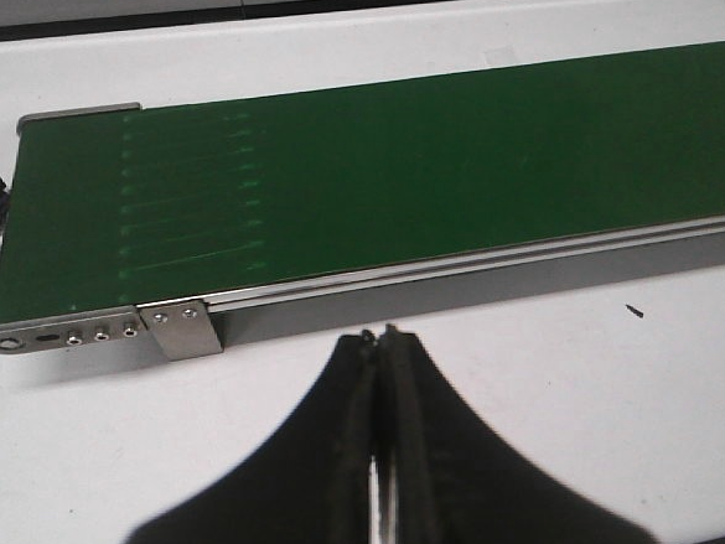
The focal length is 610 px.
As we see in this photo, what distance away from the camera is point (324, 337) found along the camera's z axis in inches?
16.07

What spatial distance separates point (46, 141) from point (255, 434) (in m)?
0.228

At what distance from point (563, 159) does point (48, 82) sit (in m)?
0.423

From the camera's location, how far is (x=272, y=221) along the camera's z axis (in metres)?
0.367

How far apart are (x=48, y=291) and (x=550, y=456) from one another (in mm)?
301

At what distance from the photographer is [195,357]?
0.399m

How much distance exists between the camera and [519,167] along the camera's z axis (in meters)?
0.391

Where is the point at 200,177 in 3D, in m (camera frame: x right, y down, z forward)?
(-0.102, -0.059, 0.383)

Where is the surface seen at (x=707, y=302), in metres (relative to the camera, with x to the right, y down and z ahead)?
(0.239, 0.021, 0.425)

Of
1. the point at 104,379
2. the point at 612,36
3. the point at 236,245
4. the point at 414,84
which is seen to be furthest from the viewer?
the point at 612,36

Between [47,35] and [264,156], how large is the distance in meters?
0.299

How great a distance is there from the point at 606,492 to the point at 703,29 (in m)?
0.458

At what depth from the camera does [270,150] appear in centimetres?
39.6

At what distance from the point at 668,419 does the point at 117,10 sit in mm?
543

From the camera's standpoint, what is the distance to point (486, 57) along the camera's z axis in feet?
1.792

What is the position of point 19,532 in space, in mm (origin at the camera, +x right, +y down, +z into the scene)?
(-186, 140, 347)

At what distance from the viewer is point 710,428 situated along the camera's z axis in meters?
0.381

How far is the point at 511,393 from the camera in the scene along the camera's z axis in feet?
1.281

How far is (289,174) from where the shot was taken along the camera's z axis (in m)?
0.386

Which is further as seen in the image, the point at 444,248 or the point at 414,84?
the point at 414,84

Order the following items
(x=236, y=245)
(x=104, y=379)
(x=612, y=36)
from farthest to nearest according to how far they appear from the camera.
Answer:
(x=612, y=36), (x=104, y=379), (x=236, y=245)

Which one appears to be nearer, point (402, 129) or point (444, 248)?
point (444, 248)

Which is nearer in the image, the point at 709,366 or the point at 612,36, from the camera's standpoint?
the point at 709,366
